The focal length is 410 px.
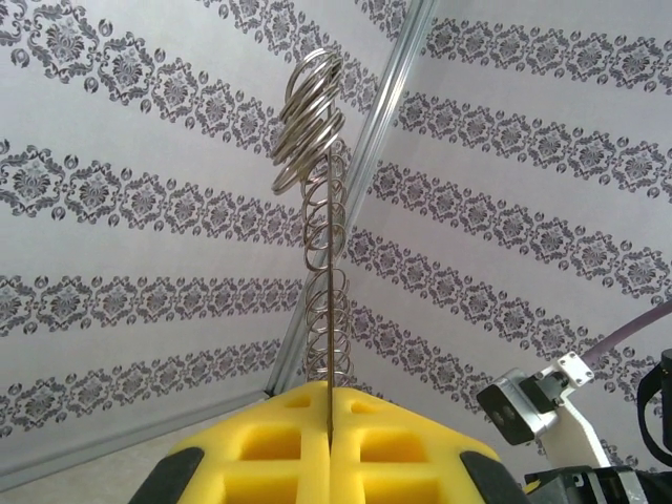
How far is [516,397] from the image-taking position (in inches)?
10.55

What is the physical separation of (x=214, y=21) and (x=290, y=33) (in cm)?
12.5

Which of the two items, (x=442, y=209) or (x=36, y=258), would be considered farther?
(x=442, y=209)

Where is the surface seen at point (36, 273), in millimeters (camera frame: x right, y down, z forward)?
(-311, 19, 434)

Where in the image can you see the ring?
(327, 264)

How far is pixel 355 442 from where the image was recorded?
68mm

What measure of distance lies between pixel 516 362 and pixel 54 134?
67.9 cm

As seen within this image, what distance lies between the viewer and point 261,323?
78.2cm

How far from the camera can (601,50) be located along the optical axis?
0.599 metres

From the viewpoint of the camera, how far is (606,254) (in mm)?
587

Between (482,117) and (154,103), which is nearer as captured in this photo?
(154,103)

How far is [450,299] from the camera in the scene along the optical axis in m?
0.709

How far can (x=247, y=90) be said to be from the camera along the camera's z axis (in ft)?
1.809

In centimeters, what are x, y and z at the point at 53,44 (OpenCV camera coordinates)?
(-25.0, -19.1, 37.0)

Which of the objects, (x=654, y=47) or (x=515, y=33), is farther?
(x=515, y=33)

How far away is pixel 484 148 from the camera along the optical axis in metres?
0.686

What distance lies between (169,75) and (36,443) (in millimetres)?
474

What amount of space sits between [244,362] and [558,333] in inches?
21.28
